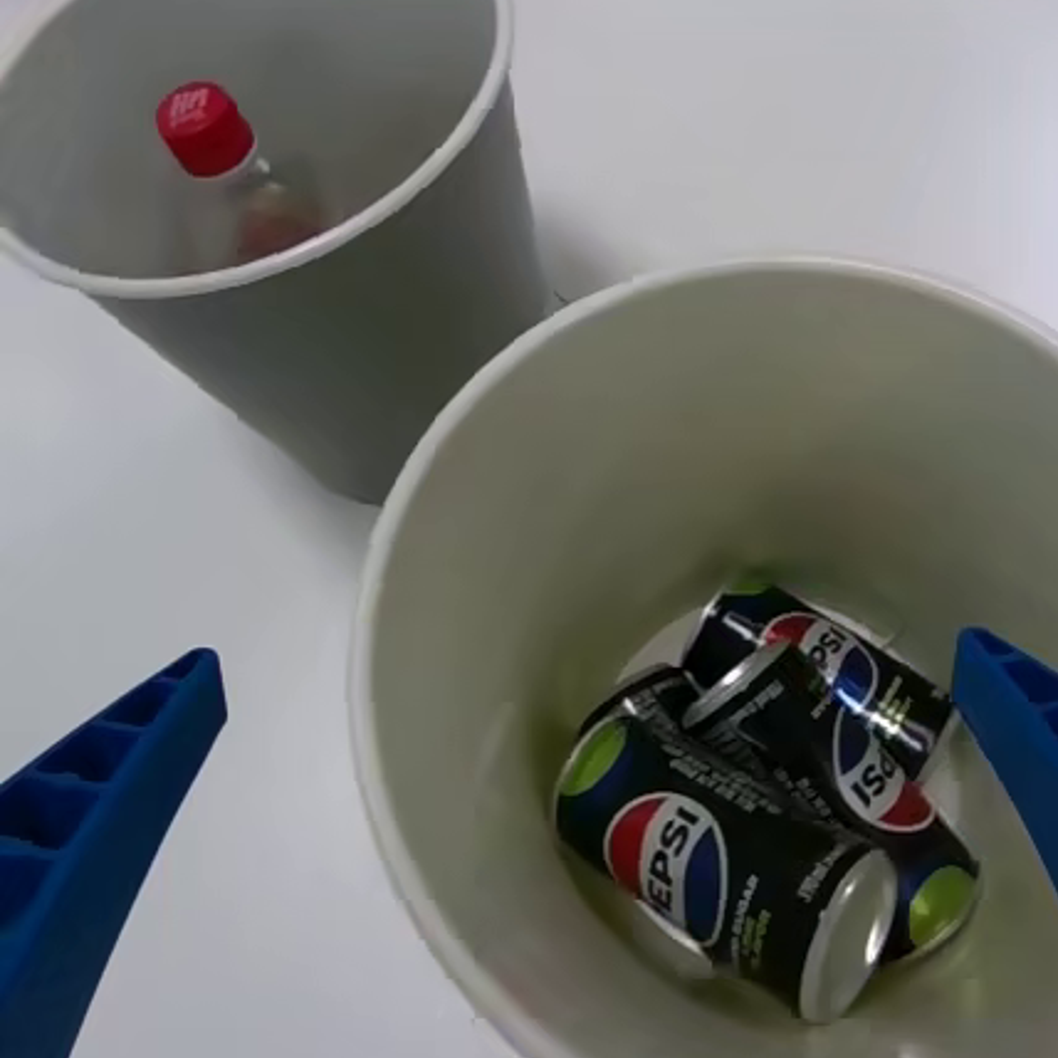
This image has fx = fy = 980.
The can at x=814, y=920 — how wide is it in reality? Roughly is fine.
51 mm.
